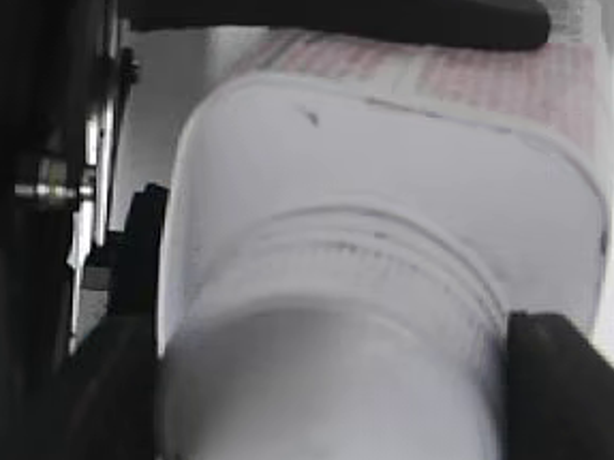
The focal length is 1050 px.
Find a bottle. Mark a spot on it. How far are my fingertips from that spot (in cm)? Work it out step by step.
Where the fingertips would meet: pixel (334, 395), depth ≈ 12.1 cm
Bottle: pixel (379, 197), depth ≈ 12.7 cm
Ahead = object depth − fingertip depth = 12.7 − 12.1 = 0.6 cm
Right of the fingertips ≈ 0.5 cm
Down from the fingertips ≈ -2.3 cm
Straight-line distance = √(ahead² + right² + down²) = √(0.6² + 0.5² + (-2.3)²) = 2.4 cm
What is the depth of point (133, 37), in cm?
23.0
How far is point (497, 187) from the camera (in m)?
0.129
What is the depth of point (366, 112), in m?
0.132
